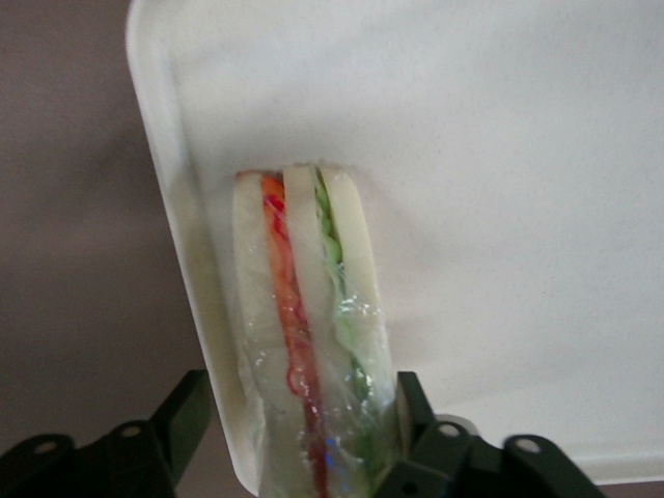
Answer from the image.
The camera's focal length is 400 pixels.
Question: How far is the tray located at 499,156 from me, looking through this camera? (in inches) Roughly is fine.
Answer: Approximately 7 in.

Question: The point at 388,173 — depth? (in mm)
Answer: 167 mm from the camera.

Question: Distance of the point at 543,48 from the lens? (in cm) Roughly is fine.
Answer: The camera is 15 cm from the point at 543,48.

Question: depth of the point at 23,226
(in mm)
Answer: It's roughly 177 mm from the lens.

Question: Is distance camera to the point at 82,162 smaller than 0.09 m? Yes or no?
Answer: No

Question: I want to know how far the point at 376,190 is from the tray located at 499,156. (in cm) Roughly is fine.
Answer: Looks like 5 cm.

